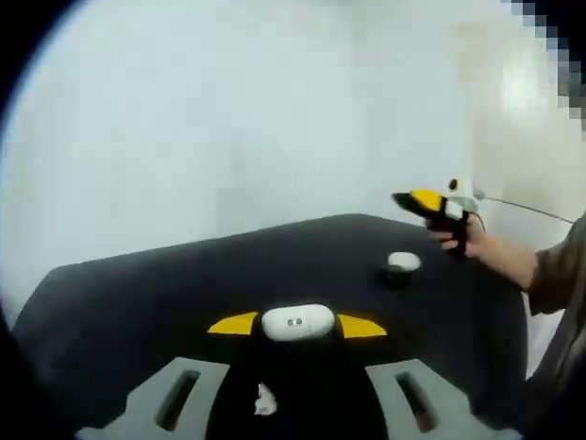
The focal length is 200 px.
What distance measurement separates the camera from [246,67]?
1.525 ft

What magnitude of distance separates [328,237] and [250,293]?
0.312 metres

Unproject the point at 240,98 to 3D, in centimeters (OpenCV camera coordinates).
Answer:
(-15.5, -35.1, 48.9)

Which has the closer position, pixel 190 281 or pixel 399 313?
pixel 399 313

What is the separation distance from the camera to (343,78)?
682mm

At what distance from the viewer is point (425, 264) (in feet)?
1.120

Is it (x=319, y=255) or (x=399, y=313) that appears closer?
(x=399, y=313)

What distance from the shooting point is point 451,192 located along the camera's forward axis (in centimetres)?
28.1

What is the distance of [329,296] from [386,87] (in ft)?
2.758

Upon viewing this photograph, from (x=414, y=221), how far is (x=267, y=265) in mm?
622

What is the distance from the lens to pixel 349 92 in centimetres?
71.9

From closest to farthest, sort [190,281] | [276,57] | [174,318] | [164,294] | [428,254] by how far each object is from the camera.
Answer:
[174,318]
[164,294]
[190,281]
[428,254]
[276,57]

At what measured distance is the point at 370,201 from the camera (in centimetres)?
84.0

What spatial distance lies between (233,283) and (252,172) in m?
0.366

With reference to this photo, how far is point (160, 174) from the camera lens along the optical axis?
16.47 inches

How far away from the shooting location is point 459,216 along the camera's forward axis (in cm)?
22.0

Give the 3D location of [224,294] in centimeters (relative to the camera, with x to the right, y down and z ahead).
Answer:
(-10.4, 11.1, 27.3)

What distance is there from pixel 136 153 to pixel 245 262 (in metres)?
0.388

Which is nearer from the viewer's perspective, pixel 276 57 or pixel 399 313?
pixel 399 313

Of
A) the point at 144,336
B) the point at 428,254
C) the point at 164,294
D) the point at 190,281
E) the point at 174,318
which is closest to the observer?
the point at 144,336

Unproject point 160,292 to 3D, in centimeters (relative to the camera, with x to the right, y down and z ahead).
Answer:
(-21.4, 11.5, 25.5)

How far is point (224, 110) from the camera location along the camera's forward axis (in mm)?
473

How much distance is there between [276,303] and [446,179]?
2.279 ft
